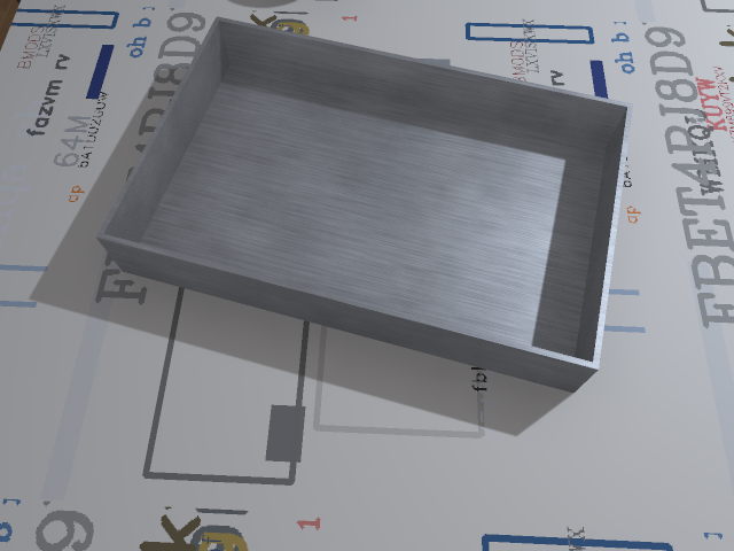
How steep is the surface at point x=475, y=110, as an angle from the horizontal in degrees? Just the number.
90
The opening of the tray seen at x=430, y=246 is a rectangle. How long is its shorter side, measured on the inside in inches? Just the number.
6.8
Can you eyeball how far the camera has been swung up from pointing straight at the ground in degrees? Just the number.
26
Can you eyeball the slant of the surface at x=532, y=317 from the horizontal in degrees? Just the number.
0
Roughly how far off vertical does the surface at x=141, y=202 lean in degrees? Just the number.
0
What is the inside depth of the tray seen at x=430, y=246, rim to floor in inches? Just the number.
1.6
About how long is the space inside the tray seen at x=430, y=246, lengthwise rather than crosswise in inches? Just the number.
10.7
